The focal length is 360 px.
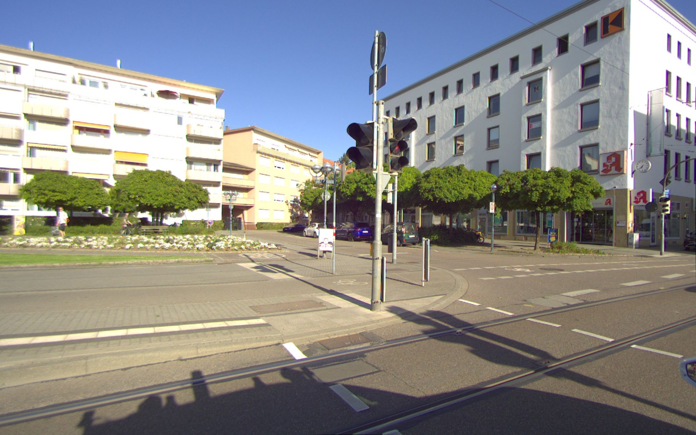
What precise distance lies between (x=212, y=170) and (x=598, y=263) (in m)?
43.4

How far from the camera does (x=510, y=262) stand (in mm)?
13769

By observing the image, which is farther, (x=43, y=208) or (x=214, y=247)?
(x=43, y=208)

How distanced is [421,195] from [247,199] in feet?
122

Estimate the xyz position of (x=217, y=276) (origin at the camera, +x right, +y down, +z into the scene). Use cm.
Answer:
(-359, 145, 964)

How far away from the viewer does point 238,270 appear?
1070cm

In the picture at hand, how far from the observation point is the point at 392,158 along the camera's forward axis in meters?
6.26

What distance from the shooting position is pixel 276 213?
62.1 m

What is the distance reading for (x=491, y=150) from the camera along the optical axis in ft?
112

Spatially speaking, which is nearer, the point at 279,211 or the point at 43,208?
the point at 43,208

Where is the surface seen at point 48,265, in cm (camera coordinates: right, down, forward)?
(-911, 132, 1075)

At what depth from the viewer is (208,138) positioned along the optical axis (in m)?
47.6

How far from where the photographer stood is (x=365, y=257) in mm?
15119

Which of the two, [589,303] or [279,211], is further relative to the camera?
[279,211]

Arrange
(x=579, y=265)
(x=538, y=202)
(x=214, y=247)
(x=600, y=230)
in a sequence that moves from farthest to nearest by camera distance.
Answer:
1. (x=600, y=230)
2. (x=538, y=202)
3. (x=214, y=247)
4. (x=579, y=265)

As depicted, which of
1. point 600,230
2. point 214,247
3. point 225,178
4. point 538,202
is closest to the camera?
point 214,247

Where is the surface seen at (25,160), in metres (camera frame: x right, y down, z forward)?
(-33.94, -6.03, 37.25)

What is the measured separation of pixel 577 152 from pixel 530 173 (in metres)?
9.11

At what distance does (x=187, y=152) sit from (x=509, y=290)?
45061mm

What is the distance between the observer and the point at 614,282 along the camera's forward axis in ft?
30.8

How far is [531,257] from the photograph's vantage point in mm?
16554

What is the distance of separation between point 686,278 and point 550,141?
69.6 ft

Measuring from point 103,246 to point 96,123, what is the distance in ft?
110
